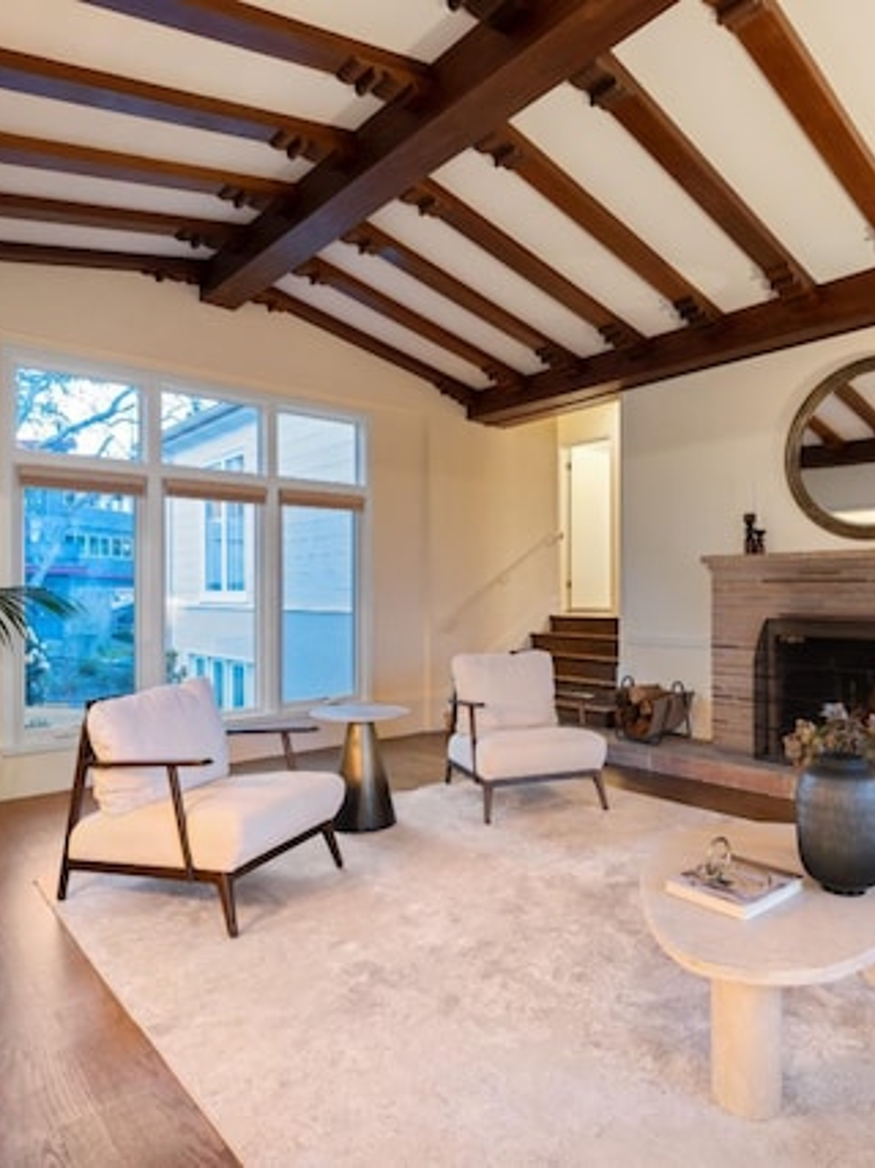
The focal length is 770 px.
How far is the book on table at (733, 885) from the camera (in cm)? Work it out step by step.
Endpoints: (667, 877), (780, 905)
Actual span ≈ 32.3 cm
Span in pixels = √((780 − 667)² + (905 − 877)²) = 116 px
Distance from the camera = focal length × actual span / span in pixels = 770 × 32.3 / 116 = 214.4 cm
